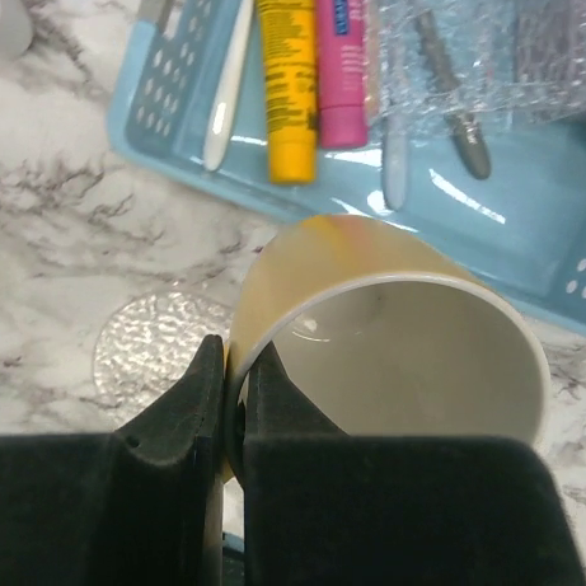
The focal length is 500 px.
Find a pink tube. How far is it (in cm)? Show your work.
Location: (338, 48)
Endpoints: (318, 62), (364, 61)
Apparent size = sqrt((364 - 318)**2 + (62 - 61)**2) = 46 px
Actual size ~ 2.6 cm
Distance = focal length * actual size / apparent size = 500 * 2.6 / 46 = 28.3 cm
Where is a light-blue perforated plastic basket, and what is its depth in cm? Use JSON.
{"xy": [556, 233], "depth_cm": 32.2}
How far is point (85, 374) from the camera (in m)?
0.355
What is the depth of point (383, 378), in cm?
18.6
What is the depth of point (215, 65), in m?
0.318
